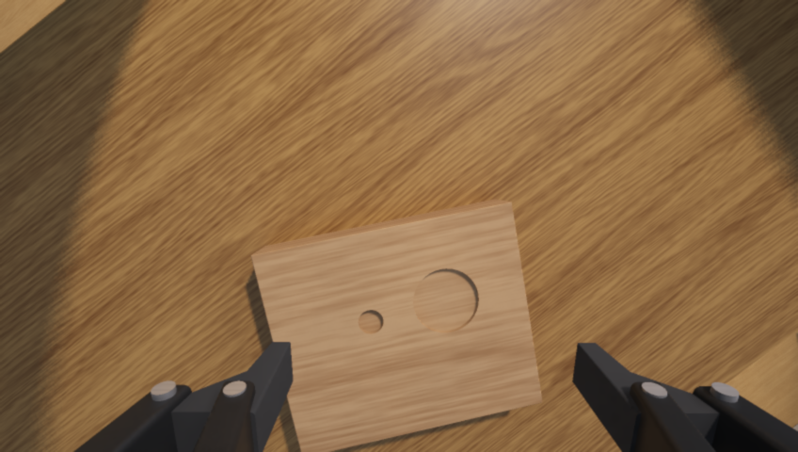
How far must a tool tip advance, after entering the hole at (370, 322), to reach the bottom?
about 0.4 cm
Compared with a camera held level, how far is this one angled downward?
about 82 deg
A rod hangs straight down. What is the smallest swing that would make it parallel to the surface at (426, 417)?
about 90 deg
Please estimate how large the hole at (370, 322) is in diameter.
about 1.7 cm
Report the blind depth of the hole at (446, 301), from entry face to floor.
about 0.4 cm
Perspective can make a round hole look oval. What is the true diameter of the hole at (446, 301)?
about 4.5 cm
